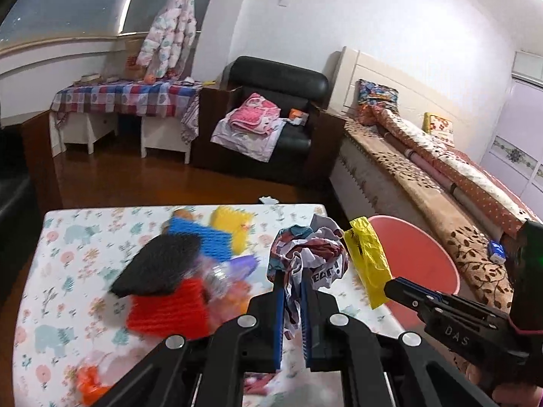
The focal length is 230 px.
Q: Any idea how far the crumpled red-and-white wrapper at column 310, row 254 is from the pink bin at column 416, row 260? Give it in cm. Reply in plain English.
A: The distance is about 43 cm.
Q: For the yellow bag and the pink bin, which is farther from the camera? Reply in plain English.
A: the pink bin
Q: Checking: how far is the crumpled red-and-white wrapper from my camera right now? Give it in cm. Reply in plain English.
A: Looks like 14 cm.
Q: Guess how far the bed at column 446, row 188 is from the lens. Give it in cm. Reply in plain English.
A: Its depth is about 86 cm.
Q: In this image, is the yellow bag narrower than 6.6 cm?
A: Yes
